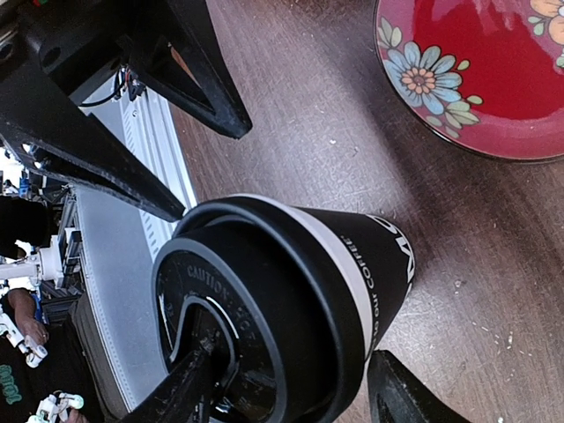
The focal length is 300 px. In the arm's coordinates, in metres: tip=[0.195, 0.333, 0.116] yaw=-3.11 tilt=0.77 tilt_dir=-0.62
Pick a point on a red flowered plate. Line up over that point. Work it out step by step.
Red flowered plate: at (474, 65)
Where the gripper would land: (291, 369)
Offset right in the picture ≈ 0.061 m
Offset up in the picture ≈ 0.132 m
Picture right, in the arm's axes = (cos(yaw), sin(yaw)) = (cos(-3.11), sin(-3.11)) = (-1.000, -0.032)
Picture up, in the arm's axes = (-sin(yaw), cos(yaw)) = (0.032, -1.000)
Move = offset right × picture right + offset up × picture up = 0.061 × (-1.000, -0.032) + 0.132 × (0.032, -1.000) = (-0.057, -0.134) m
Target = tip + move = (0.195, 0.333) + (-0.057, -0.134) = (0.138, 0.199) m
Distance to move = √((-0.057)² + (-0.134)²) = 0.146 m
Lined up before the move (within 0.02 m)? 0.146 ≥ 0.02, so no
